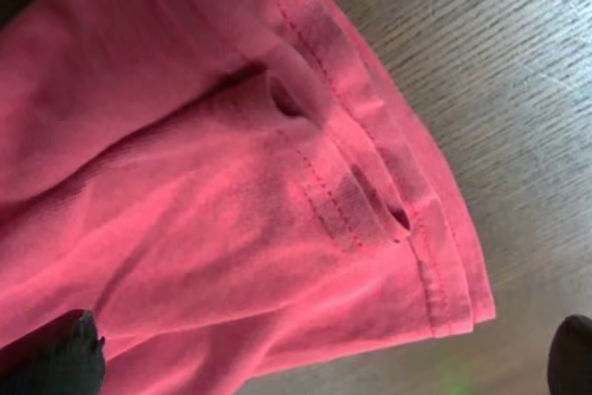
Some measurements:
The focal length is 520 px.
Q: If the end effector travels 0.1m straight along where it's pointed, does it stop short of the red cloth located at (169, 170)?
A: no
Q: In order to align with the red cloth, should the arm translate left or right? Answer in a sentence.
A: Aligning the TCP with the red cloth requires a shift to the left.
